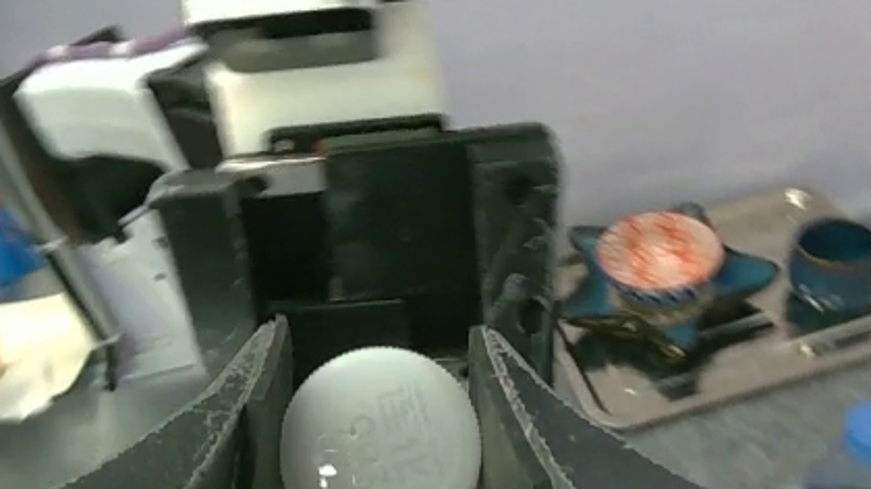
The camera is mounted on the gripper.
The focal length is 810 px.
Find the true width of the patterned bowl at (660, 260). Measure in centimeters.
Roughly 11.7 cm.
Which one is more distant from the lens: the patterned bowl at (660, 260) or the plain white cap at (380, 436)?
That's the patterned bowl.
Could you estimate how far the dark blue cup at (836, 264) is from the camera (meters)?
Roughly 0.733 m.
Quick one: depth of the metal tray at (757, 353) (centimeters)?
It's 75.2 cm away.
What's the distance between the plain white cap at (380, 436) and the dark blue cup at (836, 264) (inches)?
Roughly 28.3 in.
